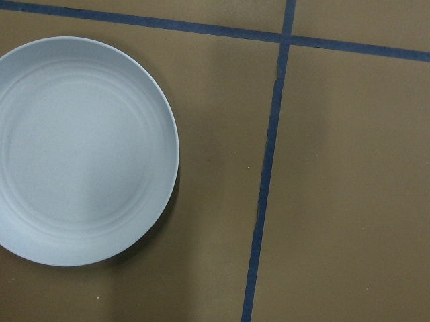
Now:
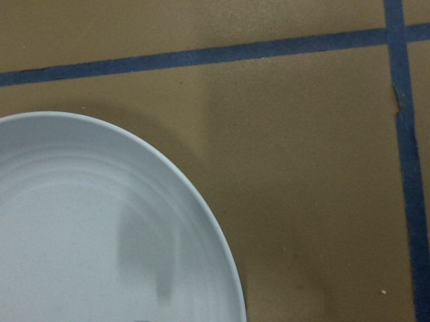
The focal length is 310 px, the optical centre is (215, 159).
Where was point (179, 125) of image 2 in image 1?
[160, 63]
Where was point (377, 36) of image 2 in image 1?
[275, 37]
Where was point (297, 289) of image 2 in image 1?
[208, 161]
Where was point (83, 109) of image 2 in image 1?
[104, 41]
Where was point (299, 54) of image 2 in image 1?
[234, 38]
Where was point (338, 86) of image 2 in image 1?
[251, 60]
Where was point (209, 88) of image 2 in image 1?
[181, 45]
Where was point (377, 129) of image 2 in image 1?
[264, 87]
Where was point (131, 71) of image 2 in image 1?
[137, 24]
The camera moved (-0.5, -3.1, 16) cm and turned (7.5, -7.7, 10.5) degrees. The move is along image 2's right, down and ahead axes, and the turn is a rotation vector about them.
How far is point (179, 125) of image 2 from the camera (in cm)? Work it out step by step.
Same point in image 1: (160, 63)
Lens distortion: small
Without the rotation = (160, 63) rotated by (-7.5, 7.7, -10.5) degrees = (191, 114)
Disparity in x = 191 - 179 = 12 px
Pixels from centre = 191 - 215 = -24 px
Depth = (focal length * move right - pixels from centre * move ahead) / disparity = (310 * (-0.5) - (-24) * 16) / 12 = (-155 - (-384)) / 12 = 229 / 12 = 19.1 cm
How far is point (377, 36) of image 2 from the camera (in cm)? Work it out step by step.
Same point in image 1: (275, 37)
Lens distortion: small
Without the rotation = (275, 37) rotated by (-7.5, 7.7, -10.5) degrees = (296, 66)
Disparity in x = 296 - 377 = -81 px
Pixels from centre = 296 - 215 = 81 px
Depth = (focal length * move right - pixels from centre * move ahead) / disparity = (310 * (-0.5) - 81 * 16) / (-81) = (-155 - 1296) / (-81) = -1451 / (-81) = 17.9 cm
